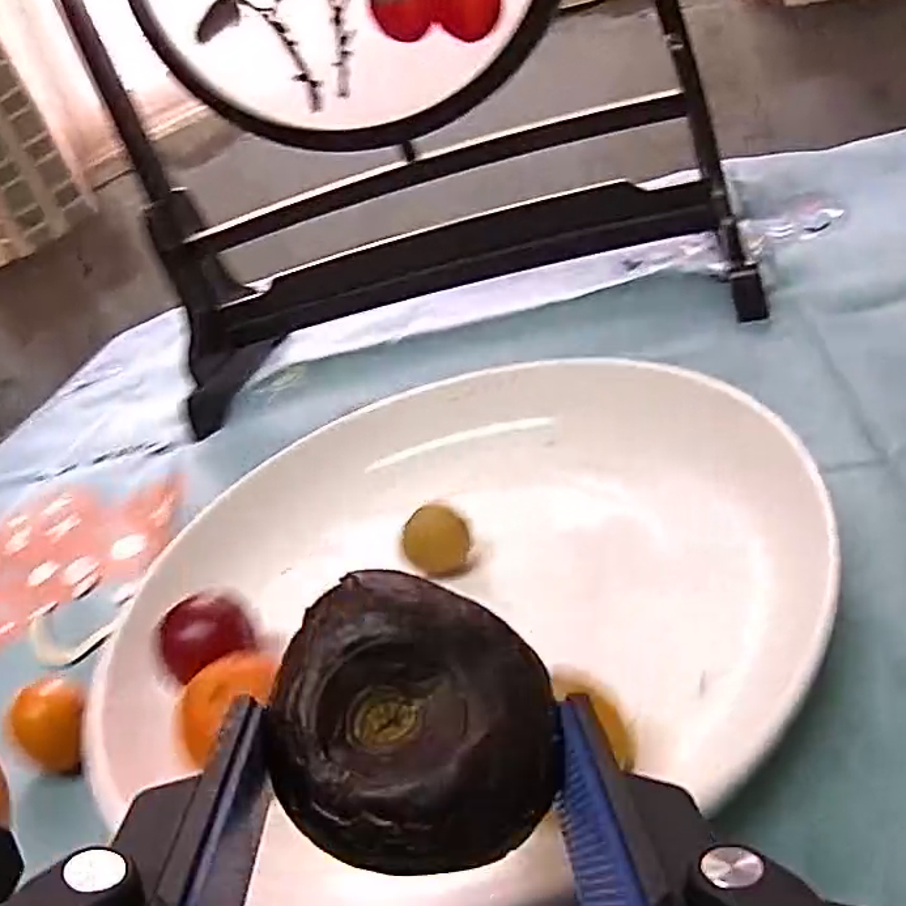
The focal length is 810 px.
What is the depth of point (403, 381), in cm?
44.7
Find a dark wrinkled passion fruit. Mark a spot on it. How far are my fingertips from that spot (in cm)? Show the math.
Where the fingertips would meet: at (424, 735), depth: about 12.9 cm
Dark wrinkled passion fruit: at (409, 713), depth: about 11.0 cm
Forward = object depth - fingertip depth = 11.0 - 12.9 = -1.9 cm
Right of the fingertips: about -0.2 cm
Down from the fingertips: about -0.9 cm
Total distance = sqrt(forward^2 + right^2 + down^2) = sqrt((-1.9)^2 + (-0.2)^2 + (-0.9)^2) = 2.1 cm
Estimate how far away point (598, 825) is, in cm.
9.3
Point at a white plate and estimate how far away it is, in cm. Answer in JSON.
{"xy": [649, 518], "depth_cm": 28.0}
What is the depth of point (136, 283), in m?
1.262
